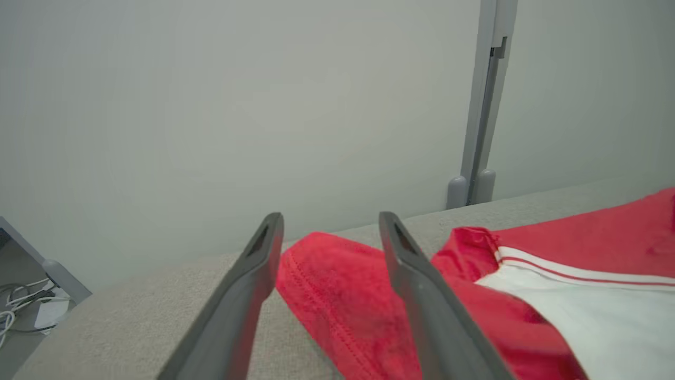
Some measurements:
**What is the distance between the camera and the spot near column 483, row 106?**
about 20.0 inches

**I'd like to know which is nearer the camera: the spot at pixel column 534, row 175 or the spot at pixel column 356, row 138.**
the spot at pixel column 356, row 138

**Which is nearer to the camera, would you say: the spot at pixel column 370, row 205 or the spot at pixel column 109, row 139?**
the spot at pixel column 109, row 139

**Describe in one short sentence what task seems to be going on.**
The gripper seems to be handling a red and white garment, perhaps to fold or pick it up.

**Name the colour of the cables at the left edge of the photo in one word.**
White

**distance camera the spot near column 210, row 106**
about 16.8 inches

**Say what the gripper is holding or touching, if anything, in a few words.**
Possibly touching the cloth garment

